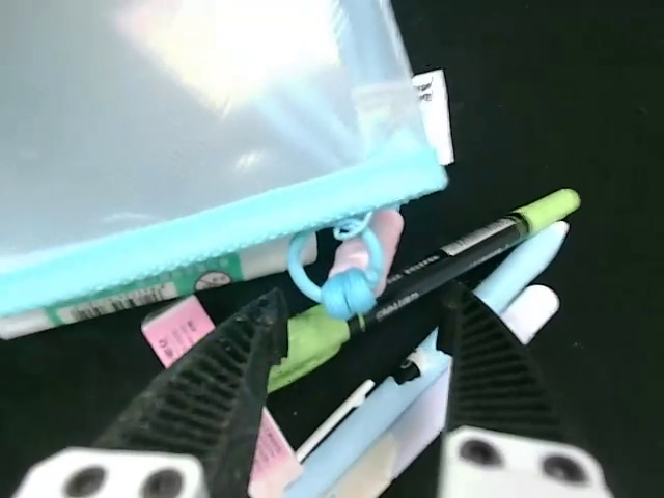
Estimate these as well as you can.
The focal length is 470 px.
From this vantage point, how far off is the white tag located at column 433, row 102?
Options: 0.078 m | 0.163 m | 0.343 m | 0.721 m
0.163 m
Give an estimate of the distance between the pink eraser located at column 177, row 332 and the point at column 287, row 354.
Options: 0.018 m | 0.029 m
0.029 m
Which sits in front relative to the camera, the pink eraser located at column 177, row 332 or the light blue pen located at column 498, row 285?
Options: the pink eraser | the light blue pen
the pink eraser
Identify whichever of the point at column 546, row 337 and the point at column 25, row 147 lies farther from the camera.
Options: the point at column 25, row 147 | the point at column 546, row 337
the point at column 546, row 337
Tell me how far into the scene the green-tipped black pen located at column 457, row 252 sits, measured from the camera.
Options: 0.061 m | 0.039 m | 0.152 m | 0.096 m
0.152 m
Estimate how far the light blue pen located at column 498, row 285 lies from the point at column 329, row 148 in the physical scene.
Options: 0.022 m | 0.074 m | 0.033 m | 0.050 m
0.074 m
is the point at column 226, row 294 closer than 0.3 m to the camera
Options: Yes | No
Yes
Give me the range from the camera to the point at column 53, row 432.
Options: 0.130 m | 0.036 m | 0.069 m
0.130 m
